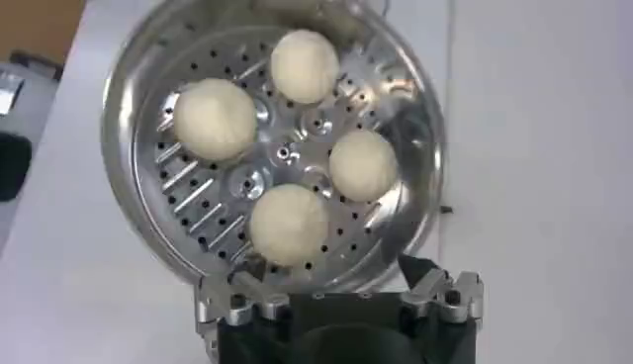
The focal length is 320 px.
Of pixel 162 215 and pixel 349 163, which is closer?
pixel 162 215

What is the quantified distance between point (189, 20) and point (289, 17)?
0.106 meters

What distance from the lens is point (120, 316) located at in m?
0.391

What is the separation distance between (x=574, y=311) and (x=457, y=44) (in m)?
0.509

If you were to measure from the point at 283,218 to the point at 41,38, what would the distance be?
1.308 meters

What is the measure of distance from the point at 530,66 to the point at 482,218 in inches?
13.11

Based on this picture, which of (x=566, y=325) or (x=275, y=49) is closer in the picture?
(x=275, y=49)

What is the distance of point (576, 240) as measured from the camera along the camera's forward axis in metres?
0.569

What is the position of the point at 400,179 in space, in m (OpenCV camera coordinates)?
(0.086, -0.008, 0.341)

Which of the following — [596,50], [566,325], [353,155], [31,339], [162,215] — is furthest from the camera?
[596,50]

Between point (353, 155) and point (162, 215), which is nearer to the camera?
point (162, 215)

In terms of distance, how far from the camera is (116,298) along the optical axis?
393mm

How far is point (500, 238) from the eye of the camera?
52.7 cm

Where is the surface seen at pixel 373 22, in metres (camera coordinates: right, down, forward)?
(0.053, -0.161, 0.314)

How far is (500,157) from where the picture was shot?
22.06 inches

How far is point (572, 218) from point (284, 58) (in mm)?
586

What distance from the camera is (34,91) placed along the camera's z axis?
0.835 m

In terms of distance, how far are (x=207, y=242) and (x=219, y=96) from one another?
133 mm

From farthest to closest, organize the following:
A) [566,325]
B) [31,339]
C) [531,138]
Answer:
[531,138]
[566,325]
[31,339]

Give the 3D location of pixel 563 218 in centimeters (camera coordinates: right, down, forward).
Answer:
(43.9, 5.6, 57.2)

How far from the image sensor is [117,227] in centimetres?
40.8

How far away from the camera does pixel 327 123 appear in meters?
0.356

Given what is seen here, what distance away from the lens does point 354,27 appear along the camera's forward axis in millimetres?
329
